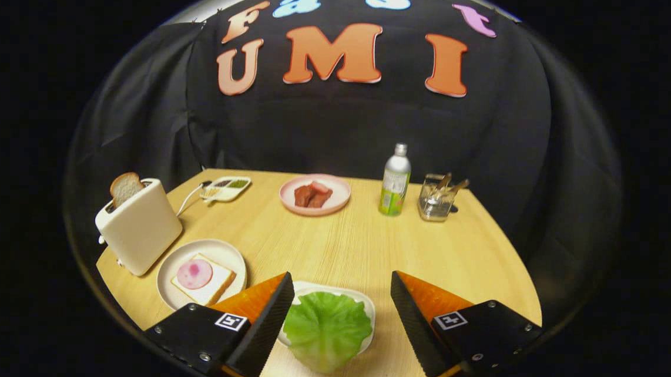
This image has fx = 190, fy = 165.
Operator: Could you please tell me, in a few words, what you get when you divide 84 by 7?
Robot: The result is 12.
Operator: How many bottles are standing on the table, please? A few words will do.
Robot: Just one bottle.
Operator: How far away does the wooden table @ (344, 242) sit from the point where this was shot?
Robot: About 0.358 meters.
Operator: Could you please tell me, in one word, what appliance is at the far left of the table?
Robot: Toaster
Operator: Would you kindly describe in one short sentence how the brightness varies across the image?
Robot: The tabletop is brightly lit, while the backdrop and the outer edges of the image are very dark.
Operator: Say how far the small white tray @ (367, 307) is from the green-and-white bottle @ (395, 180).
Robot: About 0.291 meters.
